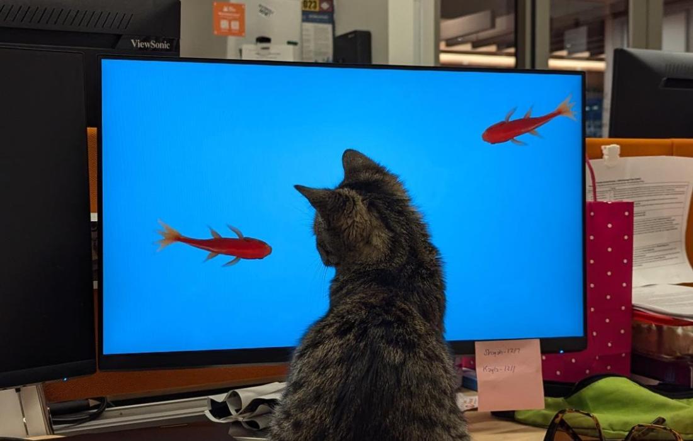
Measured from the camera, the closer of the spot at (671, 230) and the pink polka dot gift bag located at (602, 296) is the pink polka dot gift bag located at (602, 296).
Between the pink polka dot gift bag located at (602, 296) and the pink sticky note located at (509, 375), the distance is 18.3 centimeters.
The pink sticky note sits 114.4 centimeters from the camera.
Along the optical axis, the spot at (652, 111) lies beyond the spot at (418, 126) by 46.5 centimeters.
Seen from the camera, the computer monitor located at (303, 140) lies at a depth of 108.9 centimeters.
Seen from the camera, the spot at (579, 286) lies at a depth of 115.2 centimeters.
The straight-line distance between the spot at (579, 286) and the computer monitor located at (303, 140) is 35.5 centimeters.
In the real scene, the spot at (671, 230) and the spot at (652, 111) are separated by 22.6 centimeters, point to point.
